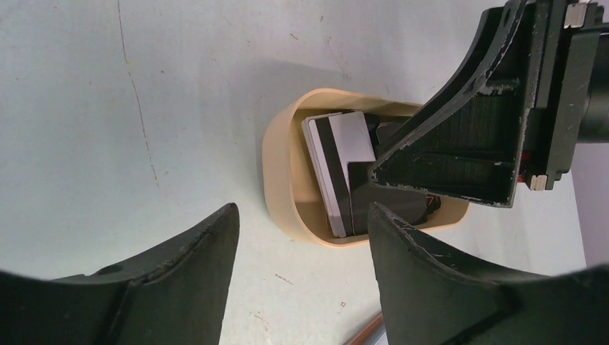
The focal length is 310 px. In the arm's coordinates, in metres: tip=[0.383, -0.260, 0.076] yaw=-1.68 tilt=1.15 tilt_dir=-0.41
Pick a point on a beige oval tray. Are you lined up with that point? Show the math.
Beige oval tray: at (286, 181)
Where the gripper would land if lowered straight down: (248, 215)
Gap right in the image: about 0.006 m
Gap up in the image: about 0.018 m
Image right, in the arm's axes = (cos(yaw), sin(yaw)) = (cos(-1.68), sin(-1.68)) = (-0.109, -0.994)
Image up, in the arm's axes = (-sin(yaw), cos(yaw)) = (0.994, -0.109)
Move = gap right * image right + gap up * image up = 0.006 * (-0.109, -0.994) + 0.018 * (0.994, -0.109) = (0.017, -0.008) m
Target = tip + move = (0.383, -0.260) + (0.017, -0.008) = (0.400, -0.268) m
Length of the move = sqrt(0.017^2 + (-0.008)^2) = 0.019 m
Lined up (within 0.02 m)? 0.019 < 0.02, so yes
